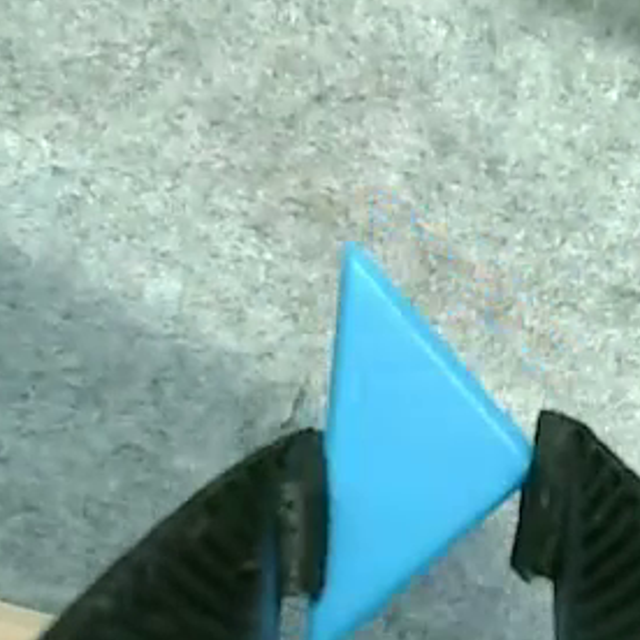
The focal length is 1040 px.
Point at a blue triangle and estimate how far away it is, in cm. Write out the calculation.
Position in the image: (425, 455)
Edge pixels: (325, 454), (526, 473)
Size in pixels = sqrt((526 - 325)^2 + (473 - 454)^2) = 202 px
Real size ≈ 2.3 cm
Depth = focal length * real size / size in pixels = 1040 * 2.3 / 202 = 11.8 cm
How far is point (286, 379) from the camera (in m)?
0.206
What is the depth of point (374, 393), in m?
0.121
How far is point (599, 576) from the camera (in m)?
0.100
